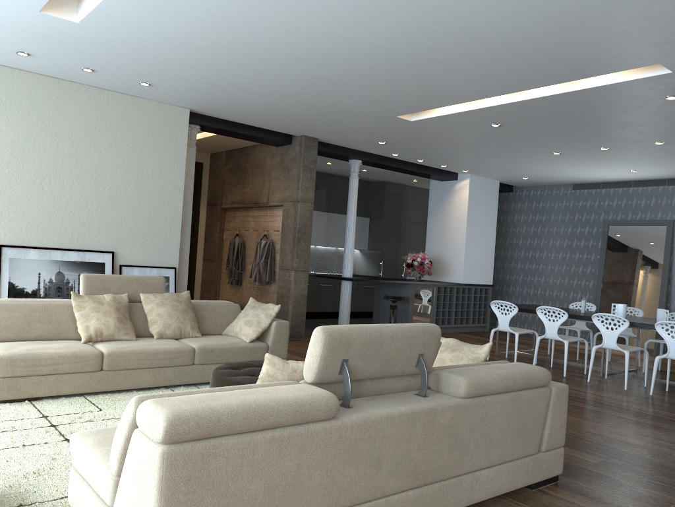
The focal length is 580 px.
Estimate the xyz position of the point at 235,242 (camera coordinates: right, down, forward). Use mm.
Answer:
(-1744, -186, 10011)

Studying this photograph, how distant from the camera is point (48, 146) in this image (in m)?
6.37

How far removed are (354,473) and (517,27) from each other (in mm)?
3337

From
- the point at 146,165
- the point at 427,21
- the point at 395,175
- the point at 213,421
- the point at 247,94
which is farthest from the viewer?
the point at 395,175

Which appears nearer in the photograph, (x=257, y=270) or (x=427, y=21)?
(x=427, y=21)

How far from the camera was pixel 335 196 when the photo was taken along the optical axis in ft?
40.6

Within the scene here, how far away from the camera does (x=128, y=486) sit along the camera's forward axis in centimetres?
209

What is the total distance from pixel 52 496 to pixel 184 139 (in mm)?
5287

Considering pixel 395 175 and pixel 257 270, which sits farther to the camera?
pixel 395 175

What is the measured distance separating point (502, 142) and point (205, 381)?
5.22 metres

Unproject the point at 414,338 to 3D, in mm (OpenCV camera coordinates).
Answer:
(382, 417, 2881)

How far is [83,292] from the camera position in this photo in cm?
523

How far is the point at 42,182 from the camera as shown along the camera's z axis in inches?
250

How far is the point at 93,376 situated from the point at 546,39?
4.36m

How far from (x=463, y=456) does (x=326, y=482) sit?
0.87 meters

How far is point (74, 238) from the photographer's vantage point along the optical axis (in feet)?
21.6

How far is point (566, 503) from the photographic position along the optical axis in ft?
10.5

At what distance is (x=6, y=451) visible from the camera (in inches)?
131

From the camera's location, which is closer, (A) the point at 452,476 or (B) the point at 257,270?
(A) the point at 452,476

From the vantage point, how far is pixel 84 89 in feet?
21.6

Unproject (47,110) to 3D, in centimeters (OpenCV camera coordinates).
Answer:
(-315, -155, 636)

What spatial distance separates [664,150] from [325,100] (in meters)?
4.70

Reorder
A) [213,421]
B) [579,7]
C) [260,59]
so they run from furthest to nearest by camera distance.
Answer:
[260,59] → [579,7] → [213,421]
